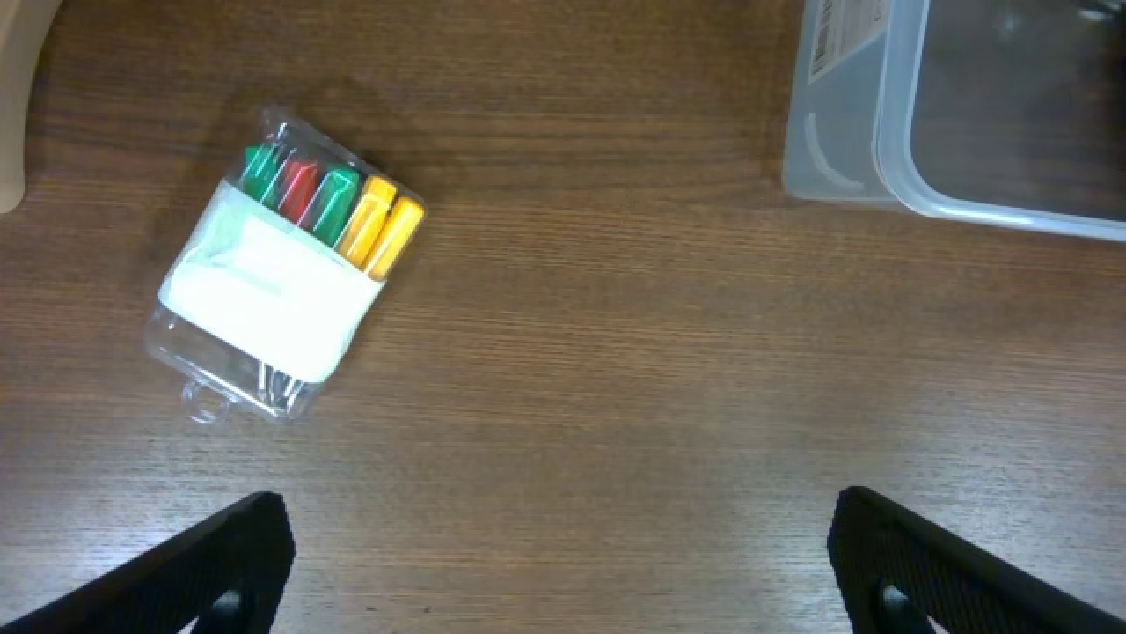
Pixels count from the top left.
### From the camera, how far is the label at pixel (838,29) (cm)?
~20.7 cm

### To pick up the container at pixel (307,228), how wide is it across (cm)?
~6.9 cm

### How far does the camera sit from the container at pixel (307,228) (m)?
~0.218 m

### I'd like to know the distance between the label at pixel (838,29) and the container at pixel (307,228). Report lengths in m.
~0.211 m

